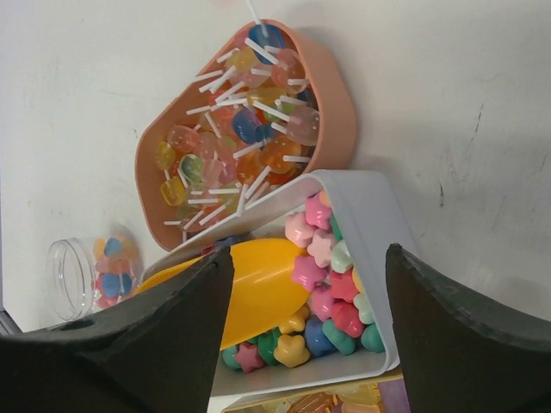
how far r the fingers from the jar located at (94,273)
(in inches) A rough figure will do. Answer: 12 inches.
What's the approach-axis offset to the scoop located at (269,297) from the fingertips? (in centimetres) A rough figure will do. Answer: 2 centimetres.
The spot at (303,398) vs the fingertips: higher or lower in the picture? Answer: Lower.
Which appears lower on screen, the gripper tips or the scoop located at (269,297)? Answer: The scoop located at (269,297).
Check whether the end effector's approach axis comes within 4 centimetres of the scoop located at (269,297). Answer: Nope.
